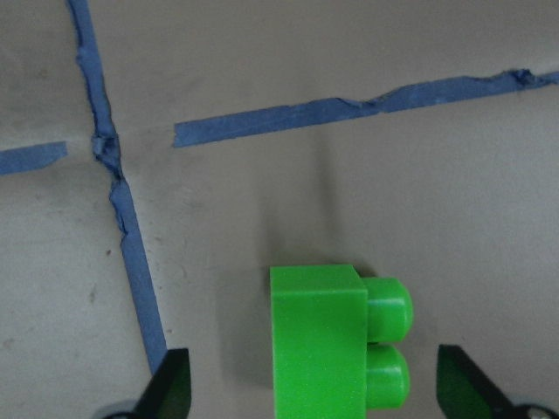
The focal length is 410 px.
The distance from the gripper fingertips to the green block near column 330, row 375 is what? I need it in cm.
approx. 1.2 cm

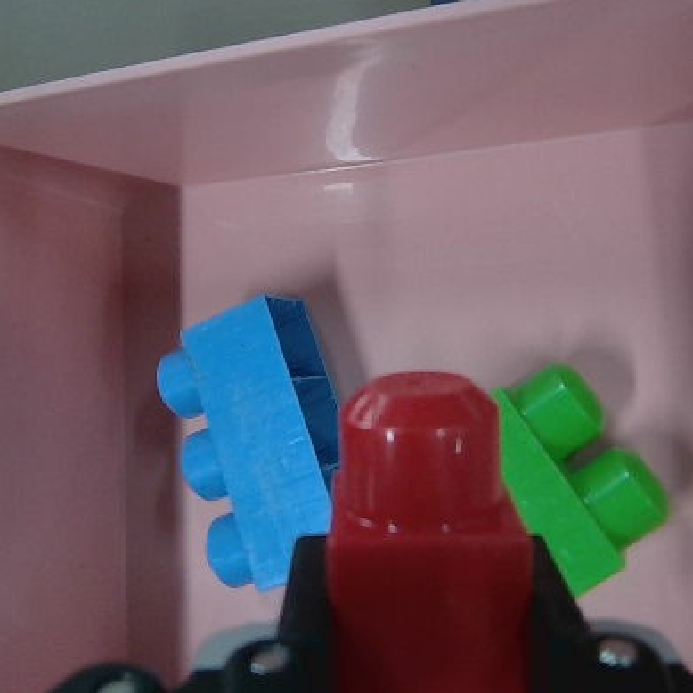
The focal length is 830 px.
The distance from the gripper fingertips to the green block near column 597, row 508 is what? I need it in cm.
approx. 10.5 cm

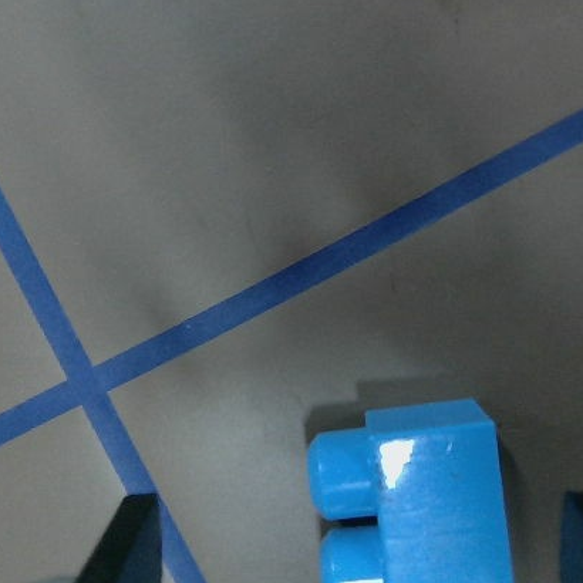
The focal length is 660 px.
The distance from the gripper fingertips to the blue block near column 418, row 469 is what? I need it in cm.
approx. 3.2 cm

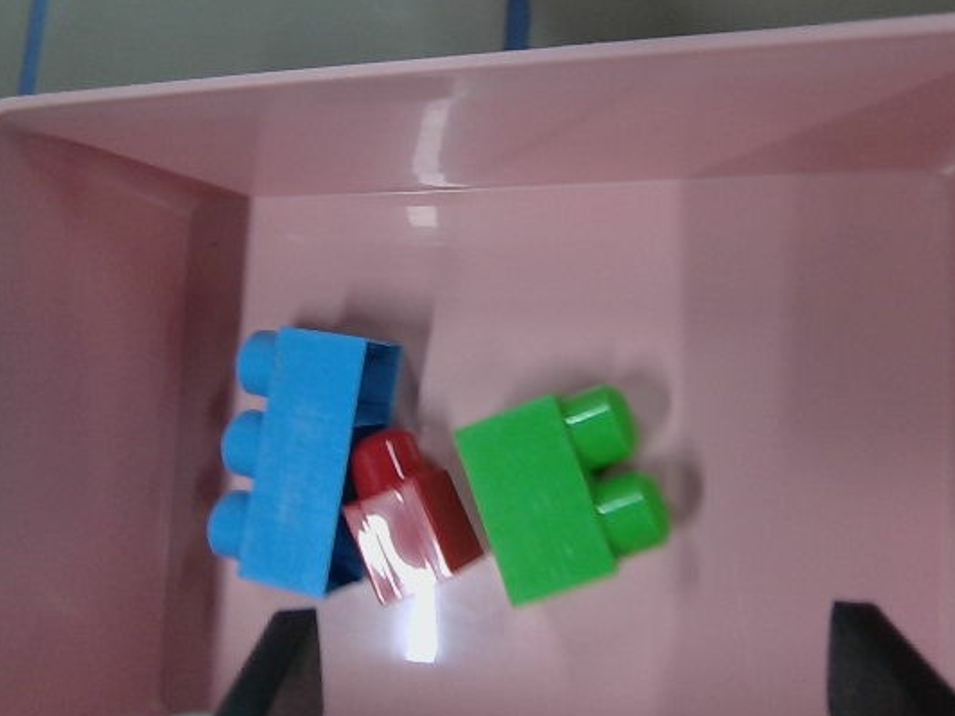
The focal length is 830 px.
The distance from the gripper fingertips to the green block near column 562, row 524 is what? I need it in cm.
approx. 11.7 cm

